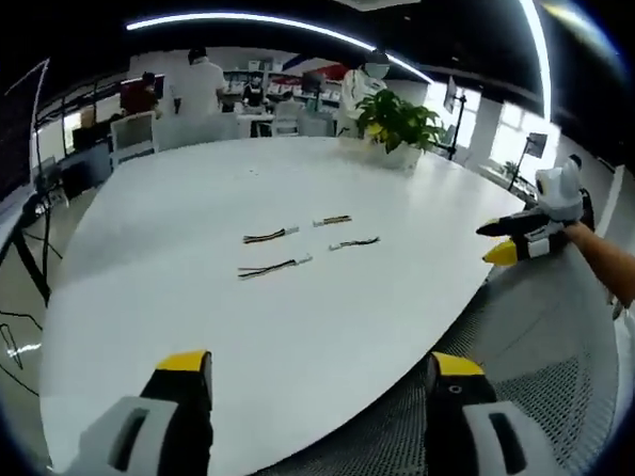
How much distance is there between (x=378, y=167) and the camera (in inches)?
31.87

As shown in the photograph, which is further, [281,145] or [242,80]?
[242,80]

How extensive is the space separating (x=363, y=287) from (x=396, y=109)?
0.756m

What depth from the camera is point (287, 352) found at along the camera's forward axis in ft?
0.618

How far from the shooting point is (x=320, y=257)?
31.2 centimetres

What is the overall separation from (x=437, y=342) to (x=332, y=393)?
0.132 metres

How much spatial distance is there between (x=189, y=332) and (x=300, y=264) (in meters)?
0.164

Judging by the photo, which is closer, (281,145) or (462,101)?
(281,145)

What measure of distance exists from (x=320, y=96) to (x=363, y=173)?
4.313m

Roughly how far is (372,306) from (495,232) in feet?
0.759

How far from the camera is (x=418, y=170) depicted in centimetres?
90.4

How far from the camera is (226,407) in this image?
13.4cm

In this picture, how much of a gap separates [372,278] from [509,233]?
228 millimetres

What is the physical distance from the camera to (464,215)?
1.781 ft

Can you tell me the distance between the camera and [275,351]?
188 millimetres

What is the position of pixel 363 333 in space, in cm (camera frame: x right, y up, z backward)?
(4.7, -9.8, -21.4)

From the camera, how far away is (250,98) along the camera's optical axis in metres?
3.622

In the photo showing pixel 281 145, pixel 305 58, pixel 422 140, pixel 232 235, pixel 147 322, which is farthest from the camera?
pixel 305 58

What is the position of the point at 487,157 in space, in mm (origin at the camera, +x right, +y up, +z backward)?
(3637, 1816, -3625)

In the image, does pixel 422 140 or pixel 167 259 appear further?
pixel 422 140

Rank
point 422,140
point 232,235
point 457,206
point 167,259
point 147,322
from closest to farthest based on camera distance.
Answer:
point 147,322 → point 167,259 → point 232,235 → point 457,206 → point 422,140

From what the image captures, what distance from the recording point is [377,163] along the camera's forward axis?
0.855 meters

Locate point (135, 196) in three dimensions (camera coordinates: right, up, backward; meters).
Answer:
(-0.466, 0.112, -0.429)
